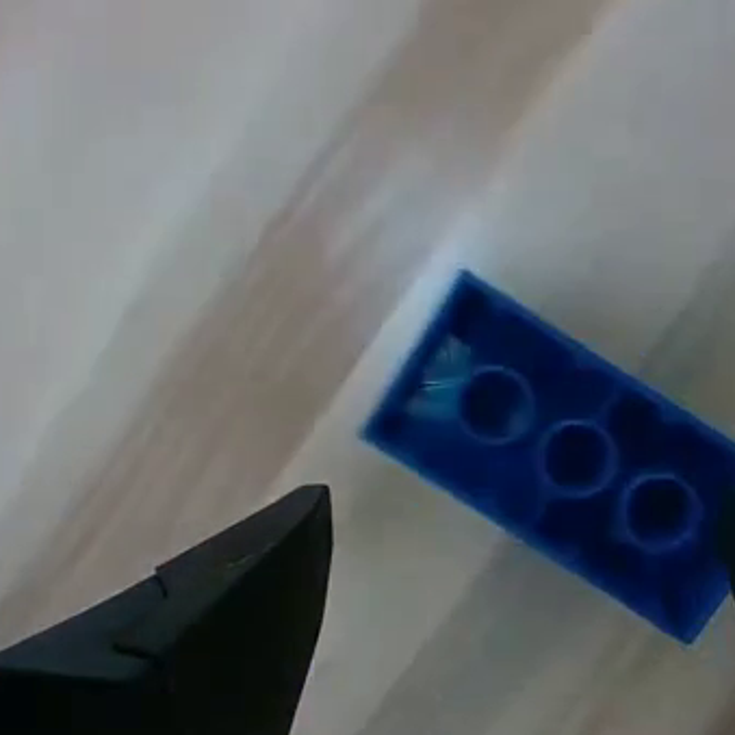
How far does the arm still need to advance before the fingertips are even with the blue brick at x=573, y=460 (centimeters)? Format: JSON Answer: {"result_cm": 0.9}
